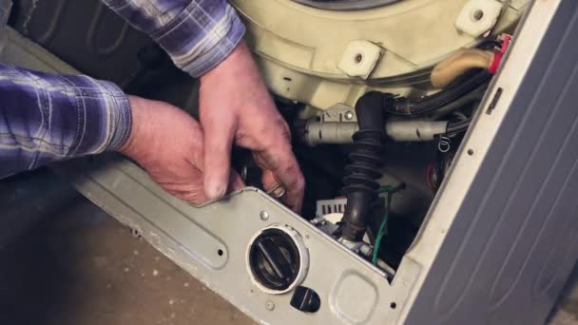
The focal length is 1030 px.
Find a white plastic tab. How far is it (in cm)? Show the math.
Position in the image: (359, 59)
Opposite edges: (343, 71), (376, 46)
Span in the image = sqrt((376 - 343)**2 + (71 - 46)**2) = 41 px
True span ~ 5.2 cm
Depth = focal length * true span / span in the image = 1030 * 5.2 / 41 = 130.6 cm
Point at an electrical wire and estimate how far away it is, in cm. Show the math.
Position in the image: (385, 218)
Opposite edges: (373, 263), (393, 186)
Span in the image = sqrt((393 - 373)**2 + (263 - 186)**2) = 80 px
True span ~ 10.1 cm
Depth = focal length * true span / span in the image = 1030 * 10.1 / 80 = 130.0 cm
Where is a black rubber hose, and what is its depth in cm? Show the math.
Position in the image: (365, 165)
Opposite edges: (354, 239), (375, 91)
Span in the image = sqrt((375 - 354)**2 + (239 - 91)**2) = 149 px
True span ~ 18.0 cm
Depth = focal length * true span / span in the image = 1030 * 18.0 / 149 = 124.4 cm
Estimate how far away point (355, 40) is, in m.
1.28
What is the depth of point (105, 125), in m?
1.22
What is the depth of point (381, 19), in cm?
126.0
